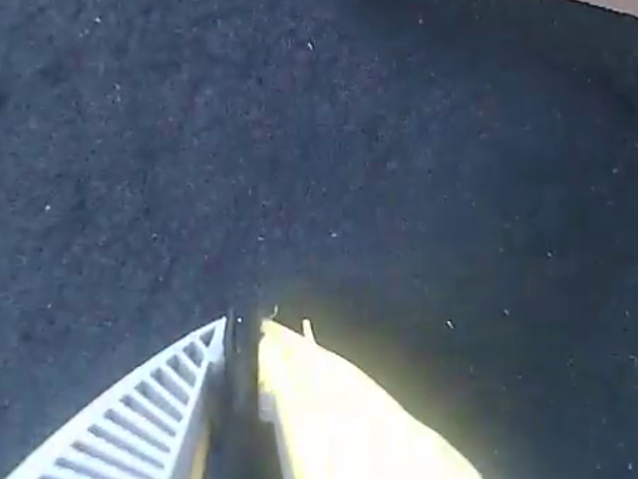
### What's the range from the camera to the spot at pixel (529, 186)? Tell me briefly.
The depth of the spot at pixel (529, 186) is 15.3 centimeters.

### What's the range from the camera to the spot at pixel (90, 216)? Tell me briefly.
The depth of the spot at pixel (90, 216) is 14.5 centimeters.

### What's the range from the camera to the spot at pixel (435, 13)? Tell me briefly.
The depth of the spot at pixel (435, 13) is 16.1 centimeters.

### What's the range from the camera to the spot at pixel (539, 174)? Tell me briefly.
The depth of the spot at pixel (539, 174) is 15.5 centimeters.

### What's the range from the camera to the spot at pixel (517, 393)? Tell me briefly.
The depth of the spot at pixel (517, 393) is 14.5 centimeters.

